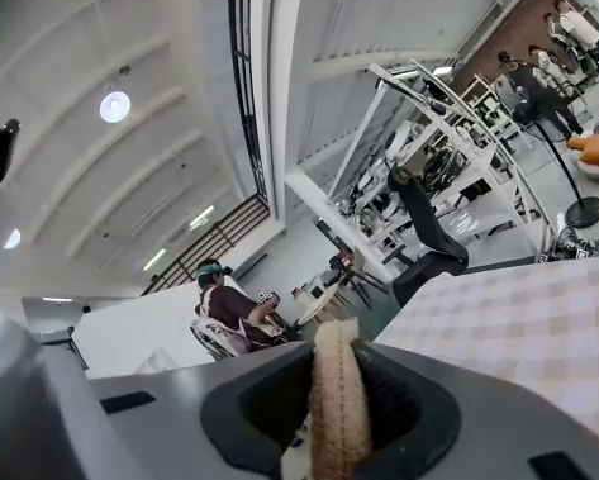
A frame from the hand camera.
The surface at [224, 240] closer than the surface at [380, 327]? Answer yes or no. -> No.
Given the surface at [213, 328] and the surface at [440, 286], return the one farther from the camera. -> The surface at [213, 328].
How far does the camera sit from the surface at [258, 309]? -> 128 centimeters.
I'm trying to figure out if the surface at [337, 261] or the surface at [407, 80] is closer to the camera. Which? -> The surface at [407, 80].
